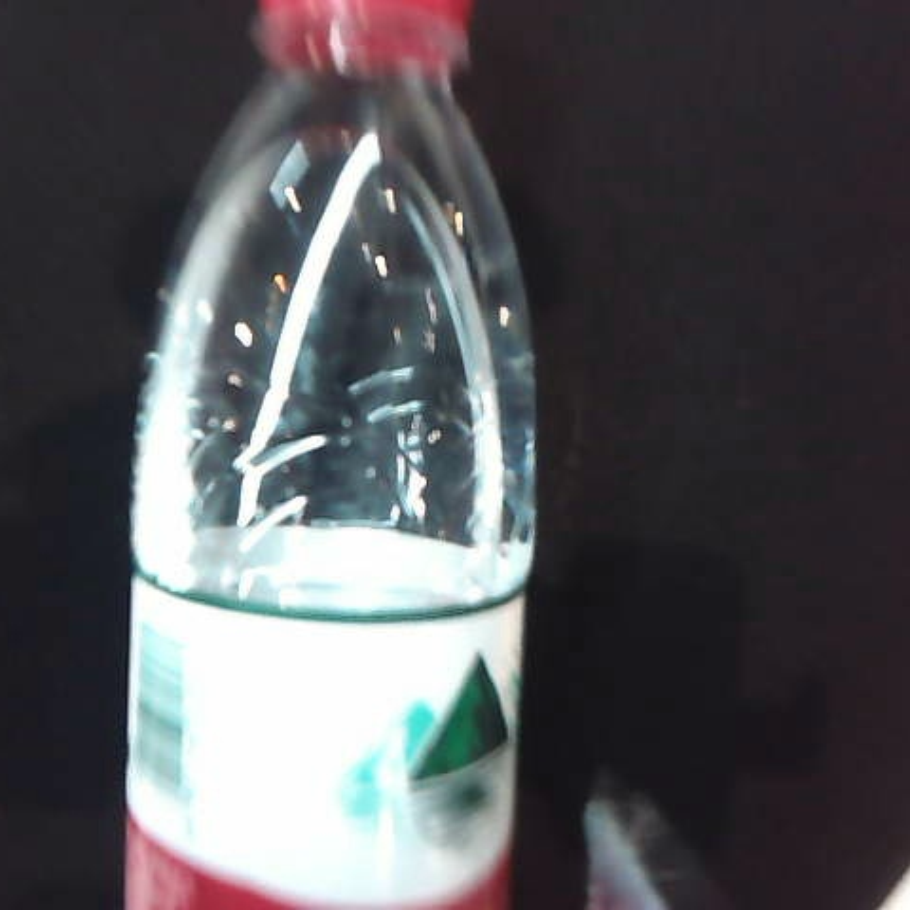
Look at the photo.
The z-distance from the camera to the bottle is 0.119 meters.
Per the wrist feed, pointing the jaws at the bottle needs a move up.
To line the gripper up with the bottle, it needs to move 0.006 meters to the right.
